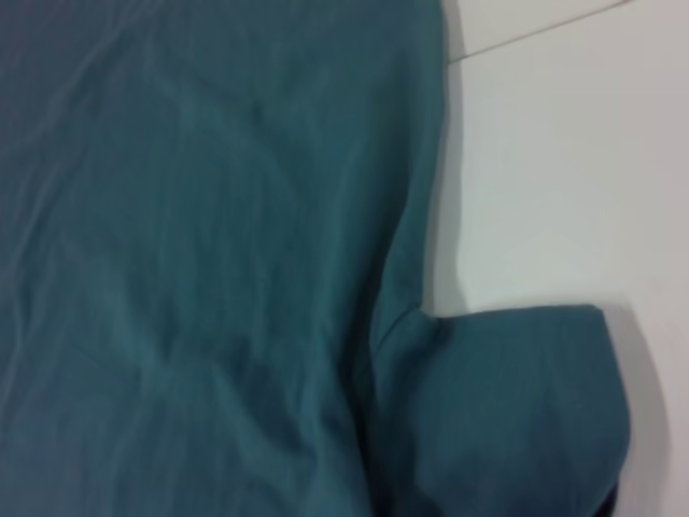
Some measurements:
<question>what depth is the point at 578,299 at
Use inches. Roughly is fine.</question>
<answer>Around 9 inches.</answer>
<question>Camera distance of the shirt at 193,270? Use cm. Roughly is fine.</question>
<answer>About 32 centimetres.</answer>
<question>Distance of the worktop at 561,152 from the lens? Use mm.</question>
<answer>It's about 266 millimetres away.</answer>
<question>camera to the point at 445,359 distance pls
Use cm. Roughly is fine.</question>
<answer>Looks like 24 centimetres.</answer>
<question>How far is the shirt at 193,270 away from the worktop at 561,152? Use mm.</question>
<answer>It's about 177 millimetres.</answer>
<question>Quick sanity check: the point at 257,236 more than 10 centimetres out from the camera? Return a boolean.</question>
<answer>true</answer>
